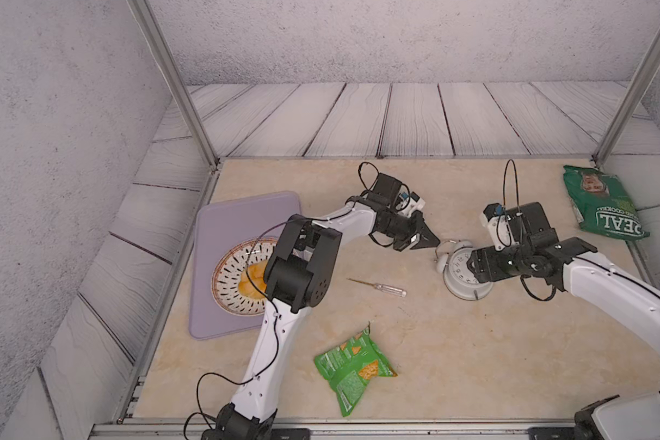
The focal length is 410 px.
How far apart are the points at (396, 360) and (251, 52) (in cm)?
79.5
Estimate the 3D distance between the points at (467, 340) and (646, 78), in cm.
78.3
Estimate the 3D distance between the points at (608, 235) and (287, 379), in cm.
83.0
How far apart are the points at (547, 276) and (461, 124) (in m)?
0.636
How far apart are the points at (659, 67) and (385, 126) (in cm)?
70.6
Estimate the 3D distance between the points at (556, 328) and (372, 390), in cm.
42.4
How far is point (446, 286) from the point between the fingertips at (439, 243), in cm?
10.3
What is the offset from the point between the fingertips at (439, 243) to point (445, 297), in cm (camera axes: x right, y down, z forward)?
0.8, 11.8, -5.0
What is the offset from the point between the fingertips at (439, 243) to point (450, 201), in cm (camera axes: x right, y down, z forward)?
4.6, -10.0, 12.0
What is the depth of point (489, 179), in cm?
118.3
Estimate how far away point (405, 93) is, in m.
1.103
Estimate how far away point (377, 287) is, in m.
0.954
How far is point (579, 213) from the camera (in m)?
1.077
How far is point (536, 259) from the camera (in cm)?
65.3
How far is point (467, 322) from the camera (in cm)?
90.8
